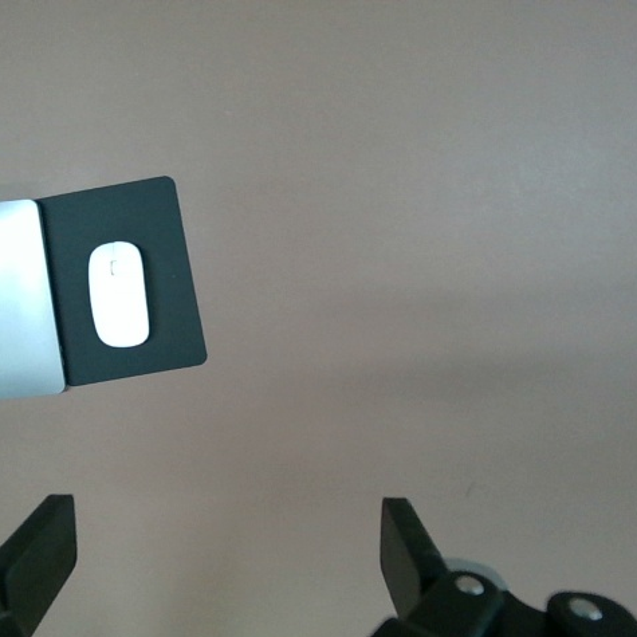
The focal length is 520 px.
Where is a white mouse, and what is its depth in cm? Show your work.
Position in the image: (117, 287)
Edge pixels: (112, 243), (123, 346)
Apparent size = sqrt((123 - 112)^2 + (346 - 243)^2) = 104 px
True size ≈ 11.1 cm
Distance = focal length * true size / apparent size = 520 * 11.1 / 104 = 55.5 cm
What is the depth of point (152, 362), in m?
0.581
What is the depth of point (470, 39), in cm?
54.3
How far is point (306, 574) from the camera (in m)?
0.620
